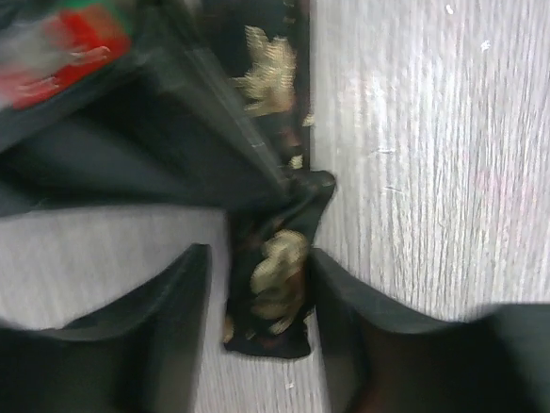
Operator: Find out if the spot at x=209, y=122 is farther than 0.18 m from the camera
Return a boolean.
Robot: False
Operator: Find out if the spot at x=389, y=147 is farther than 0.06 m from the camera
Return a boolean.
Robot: True
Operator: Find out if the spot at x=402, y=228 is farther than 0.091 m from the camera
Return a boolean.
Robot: True
